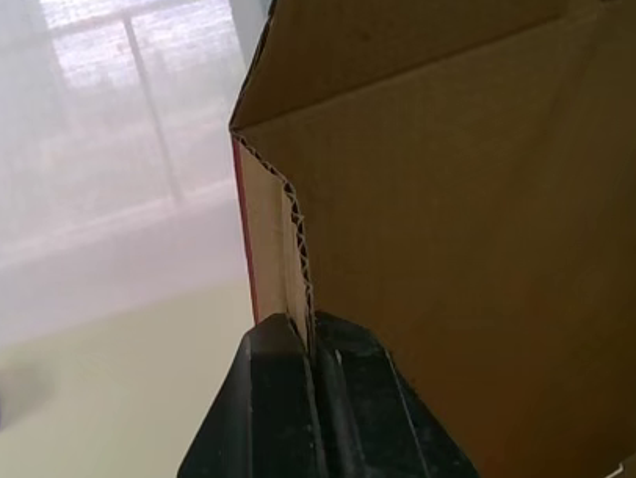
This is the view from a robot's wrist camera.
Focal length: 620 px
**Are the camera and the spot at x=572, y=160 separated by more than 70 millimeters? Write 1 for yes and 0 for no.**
1

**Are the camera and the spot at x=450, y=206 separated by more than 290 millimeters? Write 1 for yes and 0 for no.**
0

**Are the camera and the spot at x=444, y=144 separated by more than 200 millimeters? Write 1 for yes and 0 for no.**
0

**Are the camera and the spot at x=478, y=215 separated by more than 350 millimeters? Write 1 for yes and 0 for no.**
0

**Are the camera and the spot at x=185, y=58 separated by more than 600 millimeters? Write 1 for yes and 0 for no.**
1

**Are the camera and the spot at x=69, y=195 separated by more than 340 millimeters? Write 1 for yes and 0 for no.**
1

